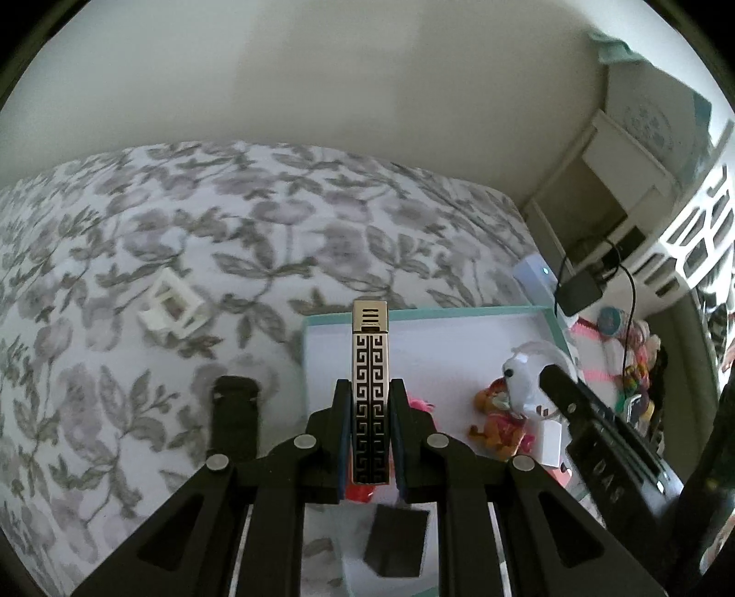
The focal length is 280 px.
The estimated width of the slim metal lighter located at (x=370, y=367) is 1.4 centimetres.
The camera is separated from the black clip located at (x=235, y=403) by 16.1 centimetres.
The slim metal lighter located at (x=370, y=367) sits 11.6 centimetres from the camera.
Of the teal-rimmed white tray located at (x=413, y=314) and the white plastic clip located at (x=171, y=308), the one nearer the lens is the white plastic clip.
